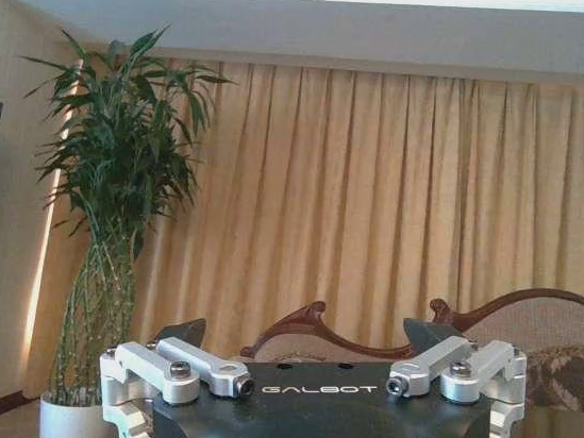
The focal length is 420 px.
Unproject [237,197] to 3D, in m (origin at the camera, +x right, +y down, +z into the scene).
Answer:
(-0.344, -0.137, 2.652)

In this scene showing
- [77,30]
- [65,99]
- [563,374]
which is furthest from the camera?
[77,30]

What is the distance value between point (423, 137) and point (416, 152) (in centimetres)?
10.6

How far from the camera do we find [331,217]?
2580mm

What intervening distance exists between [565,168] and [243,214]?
1.984m

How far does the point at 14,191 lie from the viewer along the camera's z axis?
235.5 cm

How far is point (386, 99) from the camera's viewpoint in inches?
105.49

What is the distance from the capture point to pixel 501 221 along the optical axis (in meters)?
2.551

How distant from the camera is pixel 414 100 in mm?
2660

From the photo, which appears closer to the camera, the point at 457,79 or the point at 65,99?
the point at 65,99

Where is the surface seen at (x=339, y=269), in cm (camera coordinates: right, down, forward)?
(28.8, 30.6, 253.5)

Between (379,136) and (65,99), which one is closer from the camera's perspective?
(65,99)

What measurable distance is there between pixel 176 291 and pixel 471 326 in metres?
1.677

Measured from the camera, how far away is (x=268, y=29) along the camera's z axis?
2258mm

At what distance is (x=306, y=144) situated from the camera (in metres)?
2.673

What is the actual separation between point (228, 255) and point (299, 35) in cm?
133.9

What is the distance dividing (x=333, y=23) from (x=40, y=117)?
1.802m

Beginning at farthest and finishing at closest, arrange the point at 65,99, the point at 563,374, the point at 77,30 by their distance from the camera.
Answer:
the point at 77,30 → the point at 65,99 → the point at 563,374

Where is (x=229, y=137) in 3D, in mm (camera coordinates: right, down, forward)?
(-405, -524, 2710)

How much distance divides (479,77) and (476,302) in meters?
1.378

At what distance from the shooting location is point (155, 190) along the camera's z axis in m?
2.021

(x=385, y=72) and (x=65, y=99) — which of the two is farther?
(x=385, y=72)

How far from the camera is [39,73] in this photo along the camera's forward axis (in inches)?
96.43
